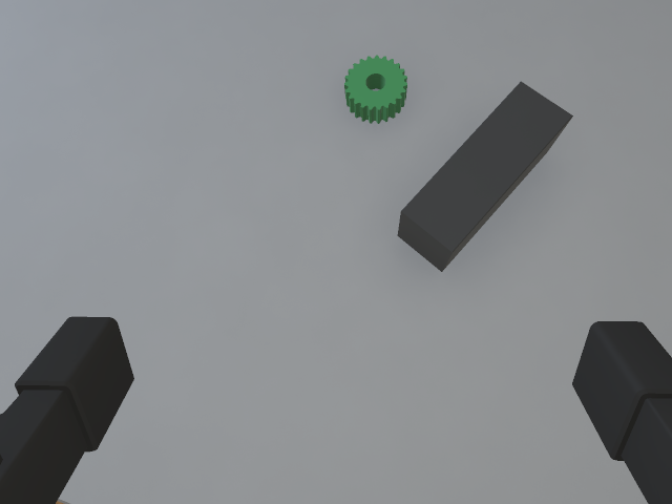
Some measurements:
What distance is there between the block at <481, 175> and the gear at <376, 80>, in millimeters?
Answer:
108
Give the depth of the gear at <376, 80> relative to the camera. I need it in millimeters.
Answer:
321
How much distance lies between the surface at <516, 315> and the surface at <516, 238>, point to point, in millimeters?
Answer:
47
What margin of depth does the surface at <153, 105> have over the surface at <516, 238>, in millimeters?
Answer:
47
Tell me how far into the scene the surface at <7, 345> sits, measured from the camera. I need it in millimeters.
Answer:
301
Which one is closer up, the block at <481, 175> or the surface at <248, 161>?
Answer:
block at <481, 175>
